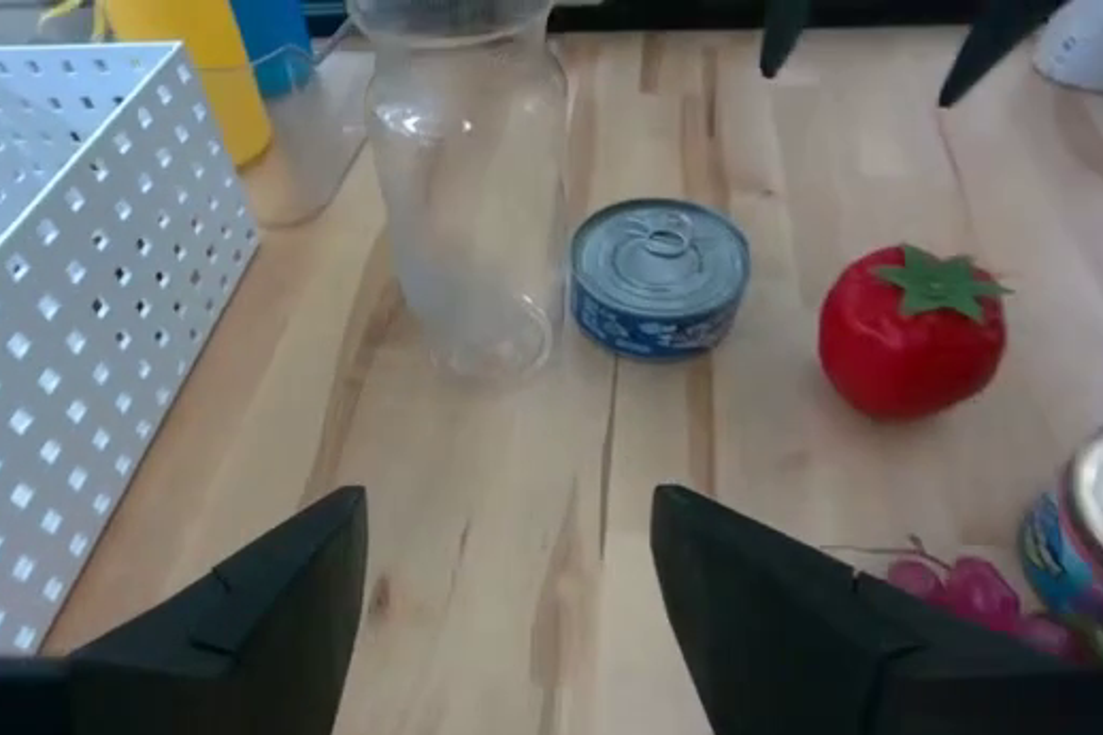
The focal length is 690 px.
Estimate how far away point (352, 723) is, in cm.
24.4
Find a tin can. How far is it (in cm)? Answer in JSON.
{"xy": [1072, 535], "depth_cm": 22.4}
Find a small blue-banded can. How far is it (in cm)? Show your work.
Pixel: (661, 252)
Opposite edges: (573, 279), (746, 279)
Apparent size = 746 - 573 = 173 px
True size: about 7.8 cm
Distance from the camera = focal length * true size / apparent size = 690 * 7.8 / 173 = 31.1 cm
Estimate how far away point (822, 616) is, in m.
0.066
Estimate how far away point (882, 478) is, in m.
0.279
